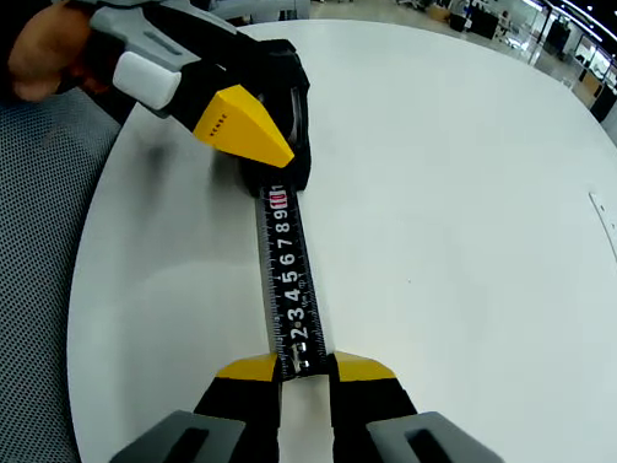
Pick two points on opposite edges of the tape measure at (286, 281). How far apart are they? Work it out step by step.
True span ≈ 2.3 cm
Edges: (264, 285), (311, 277)
Span in pixels = √((311 - 264)² + (285 - 277)²) = 48 px
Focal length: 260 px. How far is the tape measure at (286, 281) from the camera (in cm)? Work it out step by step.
Distance from the camera = focal length · true span / span in pixels = 260 · 2.3 / 48 = 12.5 cm
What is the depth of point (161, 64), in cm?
9.1
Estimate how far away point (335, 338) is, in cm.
12.8
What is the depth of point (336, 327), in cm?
13.1
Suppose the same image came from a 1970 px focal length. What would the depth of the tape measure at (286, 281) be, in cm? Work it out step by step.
Distance from the camera = focal length · true span / span in pixels = 1970 · 2.3 / 48 = 94.4 cm
